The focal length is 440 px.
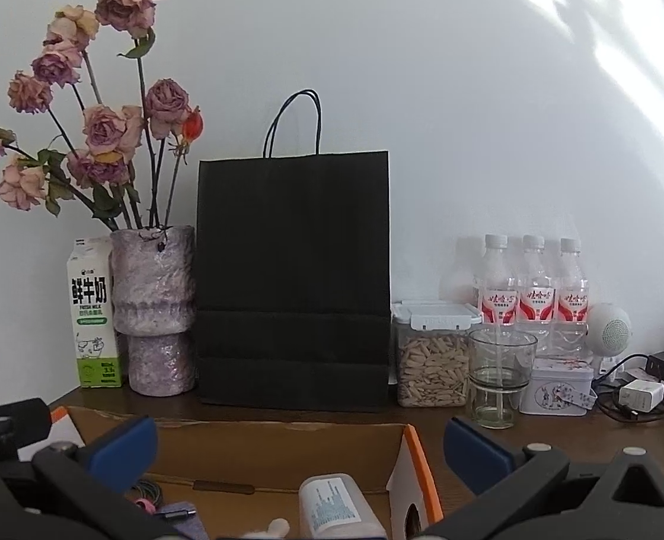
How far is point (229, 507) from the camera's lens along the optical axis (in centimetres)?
32.8

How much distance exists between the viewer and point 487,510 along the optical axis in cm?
6.3

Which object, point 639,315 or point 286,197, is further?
point 639,315

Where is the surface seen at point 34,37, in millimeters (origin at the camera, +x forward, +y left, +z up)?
(653, 584, 495)

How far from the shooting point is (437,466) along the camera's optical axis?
40.4 centimetres

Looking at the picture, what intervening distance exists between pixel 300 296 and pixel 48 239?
50.6 cm

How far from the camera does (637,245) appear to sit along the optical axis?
1.982 feet

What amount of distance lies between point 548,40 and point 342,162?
427 millimetres

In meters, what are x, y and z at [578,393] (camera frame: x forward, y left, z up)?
(0.490, -0.322, -0.149)

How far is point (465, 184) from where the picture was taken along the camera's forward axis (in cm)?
62.4

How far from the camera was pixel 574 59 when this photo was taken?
58.7 cm

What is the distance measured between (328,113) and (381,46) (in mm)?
138

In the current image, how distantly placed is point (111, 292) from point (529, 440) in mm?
597

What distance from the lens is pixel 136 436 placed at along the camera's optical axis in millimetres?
108

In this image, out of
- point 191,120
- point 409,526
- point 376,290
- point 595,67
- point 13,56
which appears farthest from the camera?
point 13,56

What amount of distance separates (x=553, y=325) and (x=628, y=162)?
31.1 centimetres

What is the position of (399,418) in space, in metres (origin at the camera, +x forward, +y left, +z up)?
(0.523, -0.085, -0.182)

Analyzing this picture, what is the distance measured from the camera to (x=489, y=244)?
0.60m

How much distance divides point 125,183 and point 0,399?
2.101ft

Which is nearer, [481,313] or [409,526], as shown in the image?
[409,526]

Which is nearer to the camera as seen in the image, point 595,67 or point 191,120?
point 191,120

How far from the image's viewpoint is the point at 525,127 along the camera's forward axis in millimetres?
607

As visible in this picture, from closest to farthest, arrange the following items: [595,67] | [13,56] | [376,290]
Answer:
[376,290]
[595,67]
[13,56]
